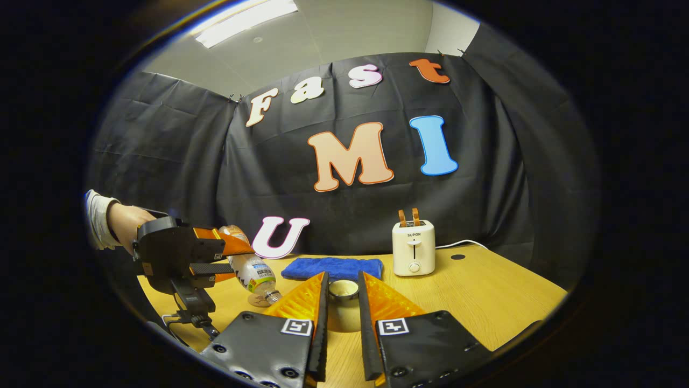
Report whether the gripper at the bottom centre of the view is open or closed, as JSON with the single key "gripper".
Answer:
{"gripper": "open"}
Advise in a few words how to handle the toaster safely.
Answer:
Hold its sides, avoiding the hot slots.
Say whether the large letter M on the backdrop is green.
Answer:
No, it isn't green.
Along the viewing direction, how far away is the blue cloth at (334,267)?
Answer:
Roughly 51.1 centimetres
